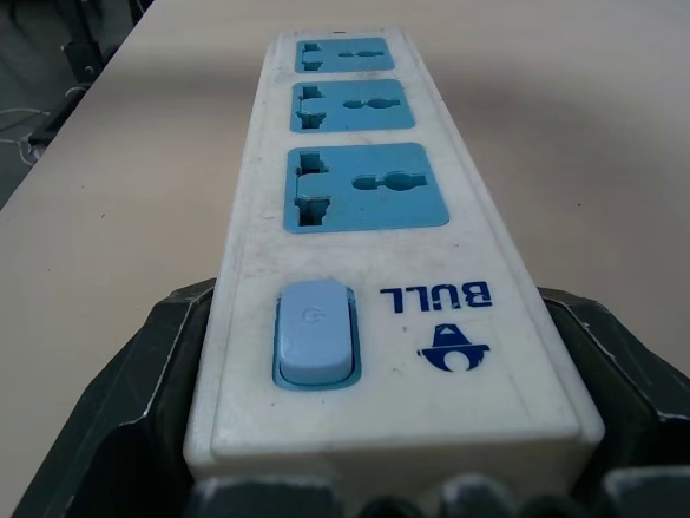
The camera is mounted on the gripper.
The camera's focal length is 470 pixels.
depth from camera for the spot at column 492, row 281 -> 7.5cm
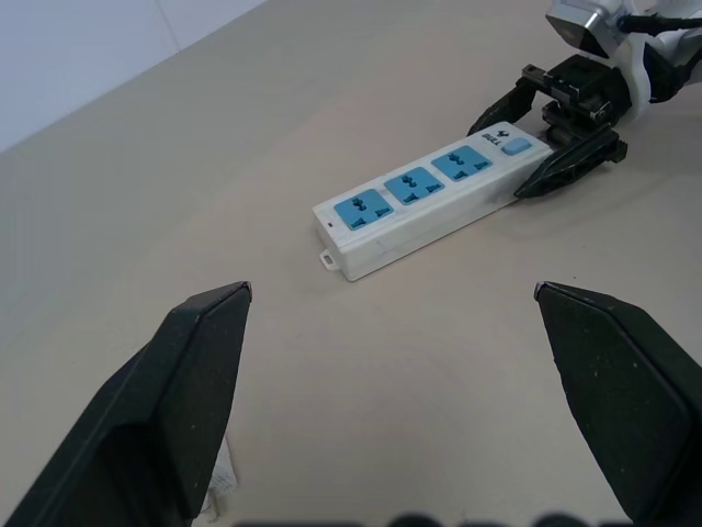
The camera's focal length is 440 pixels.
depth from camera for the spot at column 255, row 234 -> 34.7cm
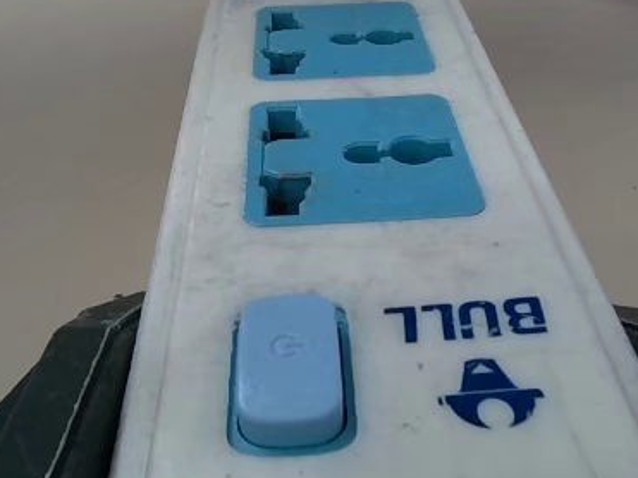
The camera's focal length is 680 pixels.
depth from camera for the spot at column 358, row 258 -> 8.0cm
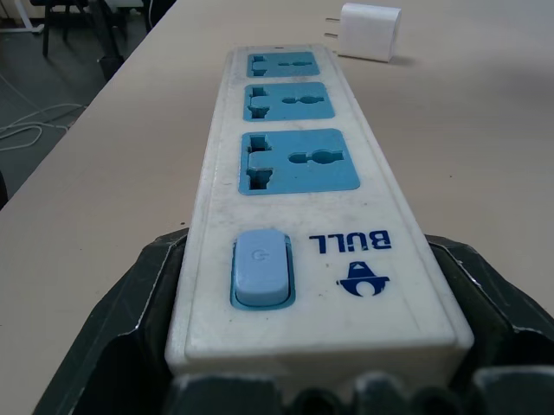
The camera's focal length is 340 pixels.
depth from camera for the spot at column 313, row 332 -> 6.0cm
